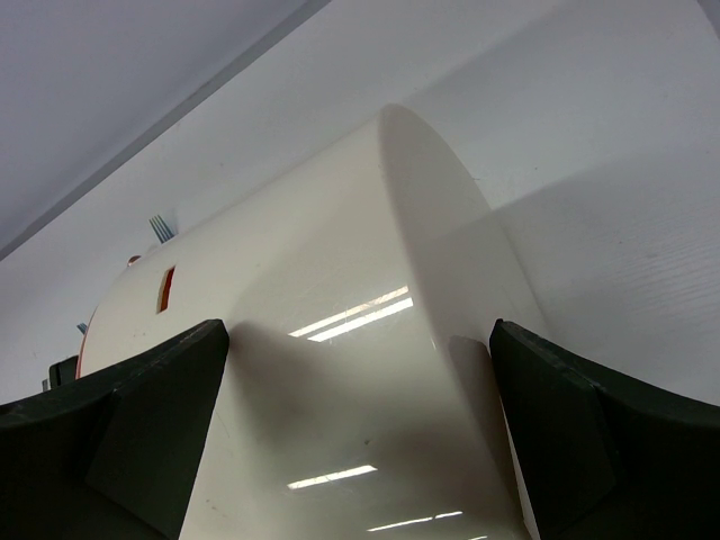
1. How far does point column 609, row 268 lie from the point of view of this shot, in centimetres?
Around 31.1 centimetres.
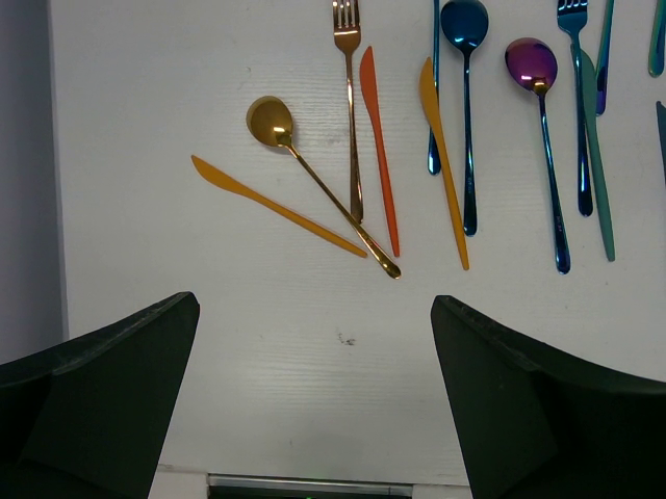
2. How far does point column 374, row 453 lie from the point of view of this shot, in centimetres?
Around 38.4 centimetres.
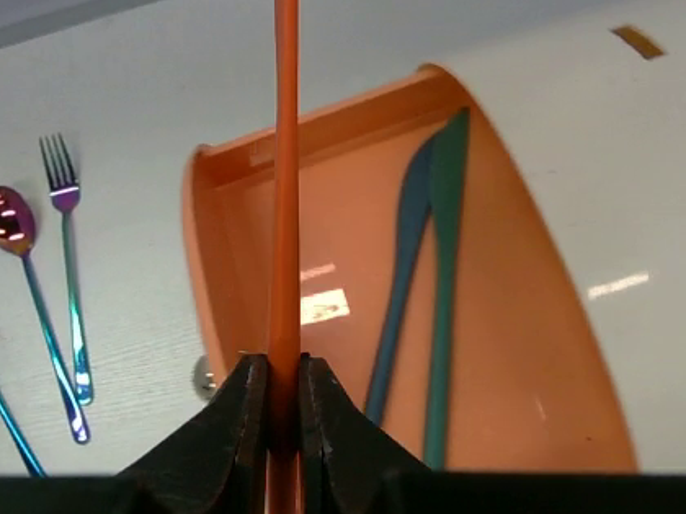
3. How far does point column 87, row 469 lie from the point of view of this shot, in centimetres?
Around 42.1 centimetres.
